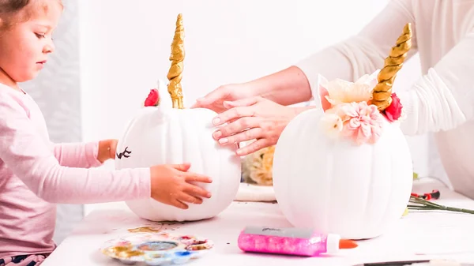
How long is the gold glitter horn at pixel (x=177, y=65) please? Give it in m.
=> 0.18 m
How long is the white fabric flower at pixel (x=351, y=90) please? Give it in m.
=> 0.09 m
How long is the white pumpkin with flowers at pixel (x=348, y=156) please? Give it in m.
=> 0.37 m
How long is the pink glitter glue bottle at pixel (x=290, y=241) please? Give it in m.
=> 0.18 m
